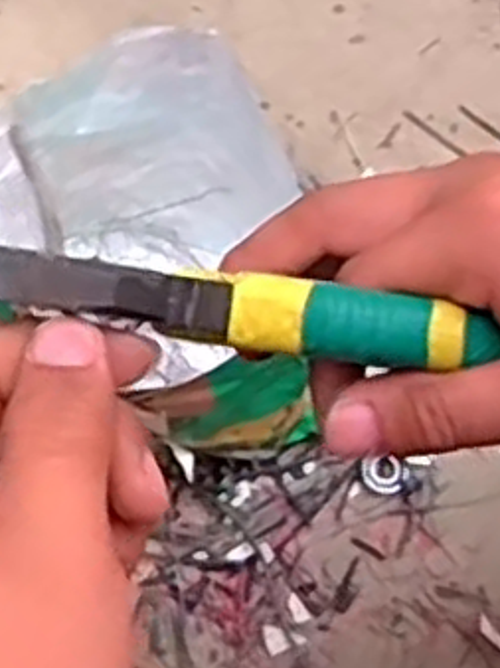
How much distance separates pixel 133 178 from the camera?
89.8 centimetres

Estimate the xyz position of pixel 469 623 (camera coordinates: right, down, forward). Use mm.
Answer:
(156, 206, 870)

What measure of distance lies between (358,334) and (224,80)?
477 millimetres

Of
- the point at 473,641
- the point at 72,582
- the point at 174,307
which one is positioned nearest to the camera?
the point at 72,582

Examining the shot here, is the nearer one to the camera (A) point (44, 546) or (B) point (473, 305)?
(A) point (44, 546)

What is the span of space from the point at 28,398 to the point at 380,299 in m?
0.10

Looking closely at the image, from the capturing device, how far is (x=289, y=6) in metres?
1.07

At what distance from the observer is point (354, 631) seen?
2.855 ft

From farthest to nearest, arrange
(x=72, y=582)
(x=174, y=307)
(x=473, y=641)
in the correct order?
(x=473, y=641) → (x=174, y=307) → (x=72, y=582)

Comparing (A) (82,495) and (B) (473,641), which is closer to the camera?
(A) (82,495)

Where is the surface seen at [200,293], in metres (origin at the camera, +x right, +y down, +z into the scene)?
(-0.012, -0.010, 0.288)

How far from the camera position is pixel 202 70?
76.3 centimetres

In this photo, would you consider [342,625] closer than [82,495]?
No

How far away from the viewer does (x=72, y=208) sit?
0.93 meters

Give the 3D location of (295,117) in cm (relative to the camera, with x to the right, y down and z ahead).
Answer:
(3.8, -18.2, 101.4)

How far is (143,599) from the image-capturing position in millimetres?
882

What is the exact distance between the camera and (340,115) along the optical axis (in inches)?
40.25

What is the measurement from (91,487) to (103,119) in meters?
0.59

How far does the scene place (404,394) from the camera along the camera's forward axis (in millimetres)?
315

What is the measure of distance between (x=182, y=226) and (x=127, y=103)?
0.567 ft

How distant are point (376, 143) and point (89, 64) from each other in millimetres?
333

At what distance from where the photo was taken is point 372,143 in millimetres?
1018

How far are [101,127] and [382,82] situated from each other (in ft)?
1.01
